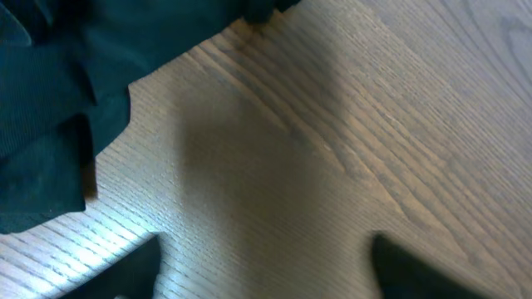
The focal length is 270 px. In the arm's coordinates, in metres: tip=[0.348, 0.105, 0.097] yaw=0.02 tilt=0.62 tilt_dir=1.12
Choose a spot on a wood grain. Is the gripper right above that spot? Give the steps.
Wood grain: pixel (329, 129)
Spot straight below the gripper: (221, 208)
Offset right in the picture ≈ 0.089 m
Offset up in the picture ≈ 0.064 m
Picture right, in the arm's axes = (cos(yaw), sin(yaw)) = (cos(0.02), sin(0.02)) = (1.000, 0.020)
Picture up, in the arm's axes = (-sin(yaw), cos(yaw)) = (-0.020, 1.000)
Move = offset right * picture right + offset up * picture up = 0.089 * (1.000, 0.020) + 0.064 * (-0.020, 1.000) = (0.088, 0.066) m
New position = tip + move = (0.348, 0.105) + (0.088, 0.066) = (0.436, 0.171) m
Length of the move = sqrt(0.088^2 + 0.066^2) = 0.110 m
Lined up (within 0.02 m)? 0.110 >= 0.02, so no
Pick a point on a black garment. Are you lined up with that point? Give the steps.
Black garment: pixel (81, 46)
Spot straight below the gripper: (221, 208)
Offset right in the picture ≈ -0.089 m
Offset up in the picture ≈ 0.101 m
Picture right, in the arm's axes = (cos(yaw), sin(yaw)) = (cos(0.02), sin(0.02)) = (1.000, 0.020)
Picture up, in the arm's axes = (-sin(yaw), cos(yaw)) = (-0.020, 1.000)
Move = offset right * picture right + offset up * picture up = -0.089 * (1.000, 0.020) + 0.101 * (-0.020, 1.000) = (-0.091, 0.099) m
New position = tip + move = (0.348, 0.105) + (-0.091, 0.099) = (0.257, 0.204) m
Length of the move = sqrt((-0.091)^2 + 0.099^2) = 0.134 m
Lined up (within 0.02 m)? 0.134 >= 0.02, so no
